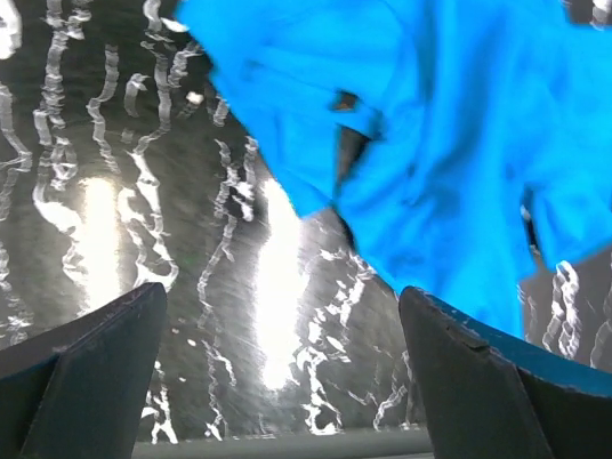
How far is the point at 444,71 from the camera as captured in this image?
303 millimetres

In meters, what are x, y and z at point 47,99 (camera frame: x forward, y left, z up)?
(0.283, 0.169, 0.085)

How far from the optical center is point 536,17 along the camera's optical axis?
33.3cm

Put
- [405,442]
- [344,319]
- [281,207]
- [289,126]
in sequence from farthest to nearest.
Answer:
[405,442], [344,319], [281,207], [289,126]

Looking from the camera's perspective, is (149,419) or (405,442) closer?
(149,419)

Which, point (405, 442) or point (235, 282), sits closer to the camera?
point (235, 282)

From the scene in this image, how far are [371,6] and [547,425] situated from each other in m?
0.278

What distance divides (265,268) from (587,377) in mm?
263

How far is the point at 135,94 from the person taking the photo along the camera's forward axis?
0.294 metres

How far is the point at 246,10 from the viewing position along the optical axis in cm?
27.5

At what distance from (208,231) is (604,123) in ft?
1.052

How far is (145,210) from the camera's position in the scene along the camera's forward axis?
30.6 cm

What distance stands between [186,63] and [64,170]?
0.358 ft

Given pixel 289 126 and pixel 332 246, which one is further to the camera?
pixel 332 246

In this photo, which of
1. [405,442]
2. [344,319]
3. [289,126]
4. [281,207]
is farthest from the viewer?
[405,442]

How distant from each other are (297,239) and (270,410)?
0.452 feet

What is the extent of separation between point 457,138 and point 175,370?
261 mm

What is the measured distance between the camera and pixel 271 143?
30.7cm

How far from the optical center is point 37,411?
0.237ft

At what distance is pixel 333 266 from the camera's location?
340mm

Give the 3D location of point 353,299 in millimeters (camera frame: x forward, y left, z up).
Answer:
(347, -36, -55)

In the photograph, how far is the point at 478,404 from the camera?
0.093 m

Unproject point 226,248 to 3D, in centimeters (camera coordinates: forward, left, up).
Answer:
(32.1, 5.8, -1.4)
